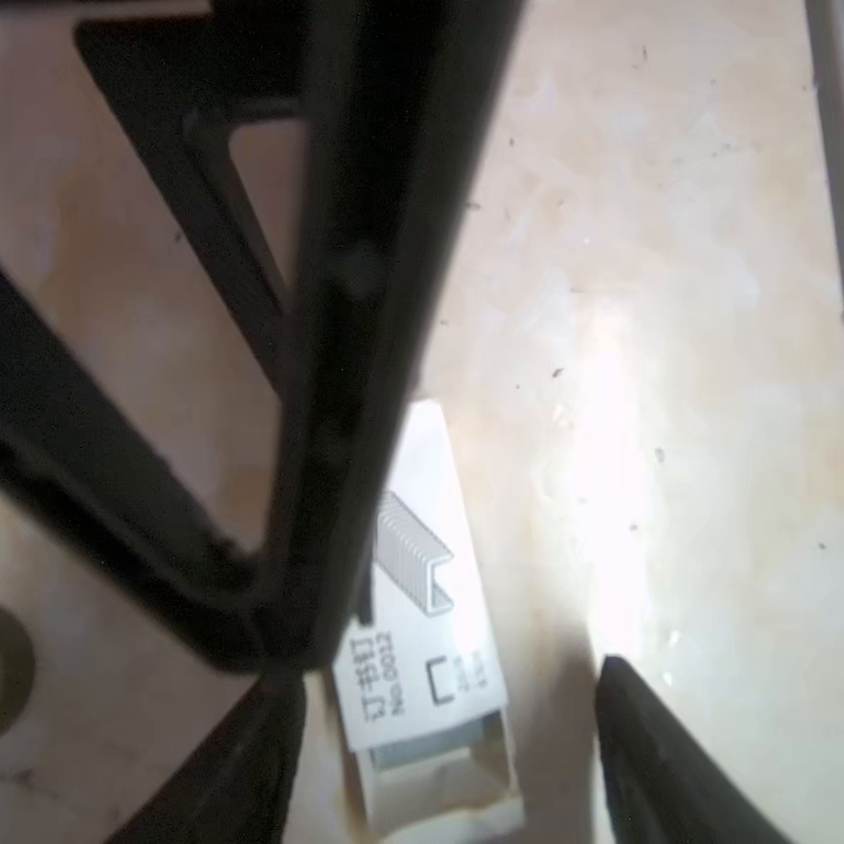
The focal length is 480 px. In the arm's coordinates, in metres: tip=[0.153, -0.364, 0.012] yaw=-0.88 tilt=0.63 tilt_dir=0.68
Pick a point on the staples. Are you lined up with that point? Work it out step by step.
Staples: at (413, 753)
Where the gripper would land if lowered straight down: (447, 691)
Gap right in the picture ≈ -0.007 m
Gap up in the picture ≈ -0.006 m
Picture right, in the arm's axes = (cos(yaw), sin(yaw)) = (cos(-0.88), sin(-0.88)) = (0.637, -0.771)
Picture up, in the arm's axes = (-sin(yaw), cos(yaw)) = (0.771, 0.637)
Move = gap right × picture right + gap up × picture up = -0.007 × (0.637, -0.771) + (-0.006) × (0.771, 0.637) = (-0.009, 0.002) m
Goal = tip + move = (0.153, -0.364) + (-0.009, 0.002) = (0.144, -0.362) m
Length of the move = √((-0.009)² + 0.002²) = 0.009 m
Lined up (within 0.02 m)? 0.009 < 0.02, so yes
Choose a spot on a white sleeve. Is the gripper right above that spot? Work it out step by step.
White sleeve: at (427, 584)
Where the gripper would land if lowered straight down: (447, 691)
Gap right in the picture ≈ -0.003 m
Gap up in the picture ≈ 0.021 m
Picture right, in the arm's axes = (cos(yaw), sin(yaw)) = (cos(-0.88), sin(-0.88)) = (0.637, -0.771)
Picture up, in the arm's axes = (-sin(yaw), cos(yaw)) = (0.771, 0.637)
Move = gap right × picture right + gap up × picture up = -0.003 × (0.637, -0.771) + 0.021 × (0.771, 0.637) = (0.014, 0.016) m
Goal = tip + move = (0.153, -0.364) + (0.014, 0.016) = (0.167, -0.348) m
Length of the move = √(0.014² + 0.016²) = 0.021 m
Lined up (within 0.02 m)? 0.021 ≥ 0.02, so no
